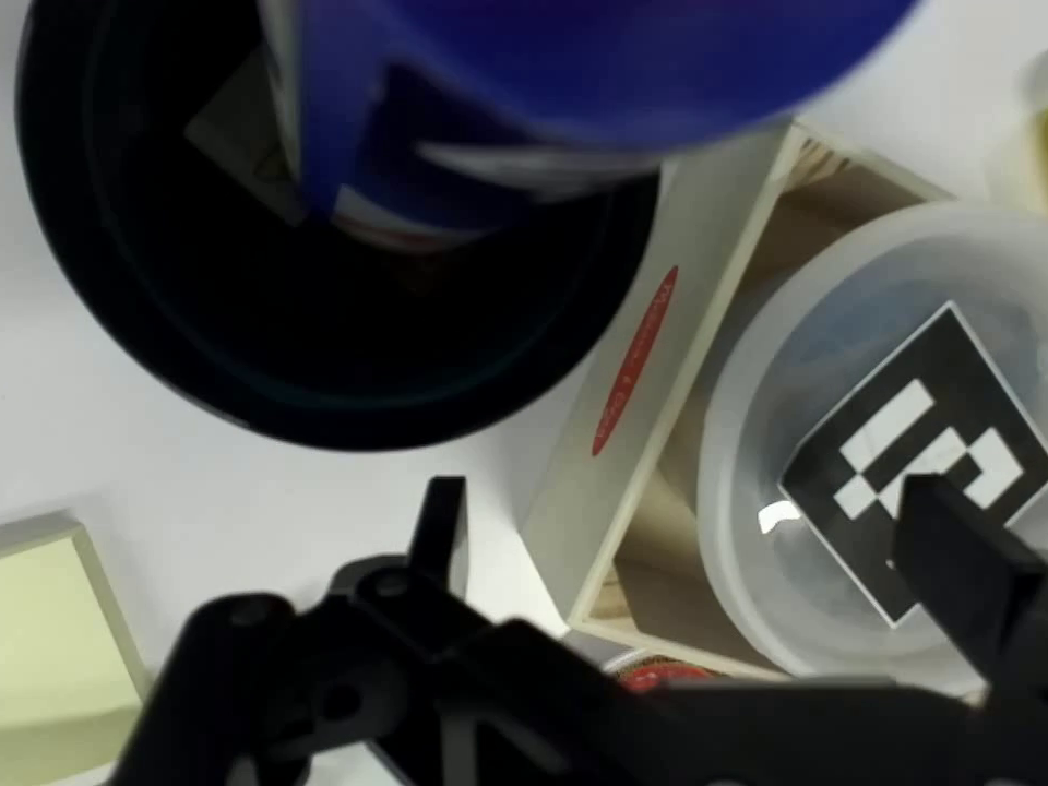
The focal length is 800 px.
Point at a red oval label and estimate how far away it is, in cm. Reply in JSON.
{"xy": [634, 360], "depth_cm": 21.7}
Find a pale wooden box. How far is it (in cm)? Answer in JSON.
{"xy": [585, 512], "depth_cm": 21.2}
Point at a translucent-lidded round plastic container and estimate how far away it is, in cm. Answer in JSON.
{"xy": [935, 421], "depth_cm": 18.7}
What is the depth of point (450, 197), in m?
0.088
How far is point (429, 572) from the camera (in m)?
0.121
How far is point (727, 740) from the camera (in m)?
0.079
